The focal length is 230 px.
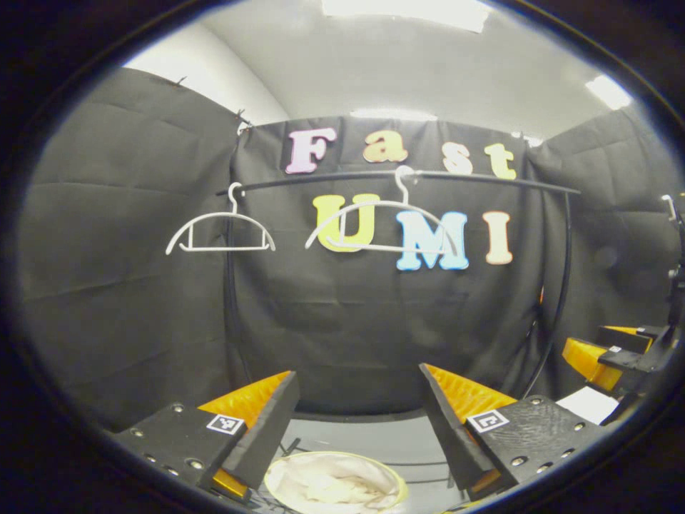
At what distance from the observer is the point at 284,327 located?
1167 millimetres

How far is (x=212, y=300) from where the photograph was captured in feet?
3.696

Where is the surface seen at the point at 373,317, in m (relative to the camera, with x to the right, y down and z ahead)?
(0.155, 0.346, 1.107)

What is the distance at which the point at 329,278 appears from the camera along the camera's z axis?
1124mm

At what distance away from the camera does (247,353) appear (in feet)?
3.976

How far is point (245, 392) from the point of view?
10.9 cm

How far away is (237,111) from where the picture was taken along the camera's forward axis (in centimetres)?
133.3

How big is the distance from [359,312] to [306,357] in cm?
44.1

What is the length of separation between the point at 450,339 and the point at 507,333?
1.213ft

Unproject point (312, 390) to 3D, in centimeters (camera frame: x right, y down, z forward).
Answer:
(-19.6, 94.2, 118.9)

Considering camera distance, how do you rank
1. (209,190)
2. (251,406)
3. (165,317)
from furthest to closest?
(209,190)
(165,317)
(251,406)

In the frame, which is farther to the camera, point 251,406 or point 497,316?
point 497,316

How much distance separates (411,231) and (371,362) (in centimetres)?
81.8

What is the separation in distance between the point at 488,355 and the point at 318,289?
1100mm

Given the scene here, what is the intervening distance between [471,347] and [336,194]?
1213 mm

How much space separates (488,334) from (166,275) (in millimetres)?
1735

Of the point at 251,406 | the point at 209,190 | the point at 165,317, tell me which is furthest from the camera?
the point at 209,190

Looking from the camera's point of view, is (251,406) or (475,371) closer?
(251,406)

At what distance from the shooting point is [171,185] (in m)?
0.864

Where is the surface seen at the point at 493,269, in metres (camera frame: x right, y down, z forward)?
(0.785, 0.071, 1.004)

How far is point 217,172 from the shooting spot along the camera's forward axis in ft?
3.921

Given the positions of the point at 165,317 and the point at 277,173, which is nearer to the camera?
the point at 165,317

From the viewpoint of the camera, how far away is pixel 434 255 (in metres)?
1.043
